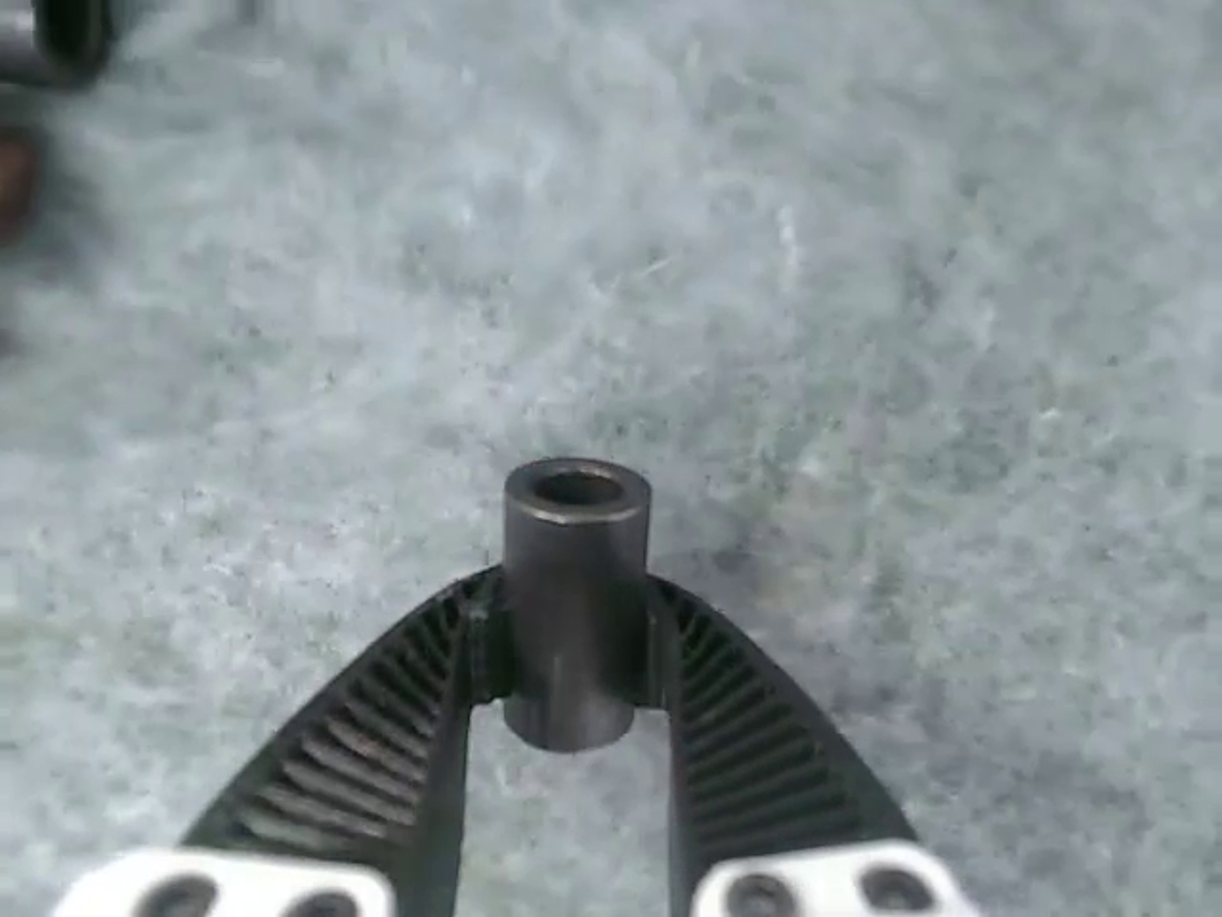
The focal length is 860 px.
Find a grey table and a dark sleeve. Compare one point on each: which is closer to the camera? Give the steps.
Grey table: pixel (917, 287), depth ≈ 13.1 cm
Dark sleeve: pixel (575, 545), depth ≈ 10.4 cm
Depths: 10.4 < 13.1
Answer: dark sleeve
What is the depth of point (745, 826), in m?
0.082
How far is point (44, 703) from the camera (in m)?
0.135
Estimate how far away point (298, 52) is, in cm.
12.2
